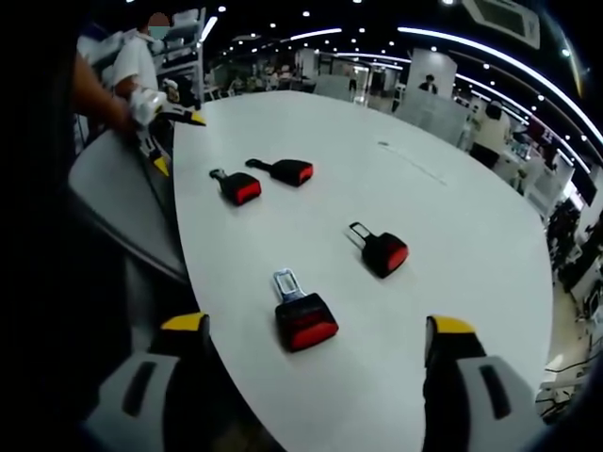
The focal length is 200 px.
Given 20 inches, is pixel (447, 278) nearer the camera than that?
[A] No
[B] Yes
[B] Yes
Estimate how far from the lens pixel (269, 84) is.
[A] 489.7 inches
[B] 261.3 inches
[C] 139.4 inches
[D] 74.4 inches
[C] 139.4 inches
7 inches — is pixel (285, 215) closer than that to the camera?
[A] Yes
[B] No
[B] No
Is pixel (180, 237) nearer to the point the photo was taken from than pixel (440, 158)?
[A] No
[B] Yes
[B] Yes
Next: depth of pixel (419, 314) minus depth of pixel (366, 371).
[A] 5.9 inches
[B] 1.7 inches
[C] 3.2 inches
[B] 1.7 inches
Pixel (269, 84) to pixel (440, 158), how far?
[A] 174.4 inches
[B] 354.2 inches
[A] 174.4 inches
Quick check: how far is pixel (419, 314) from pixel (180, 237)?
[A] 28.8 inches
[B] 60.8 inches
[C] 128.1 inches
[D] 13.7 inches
[D] 13.7 inches
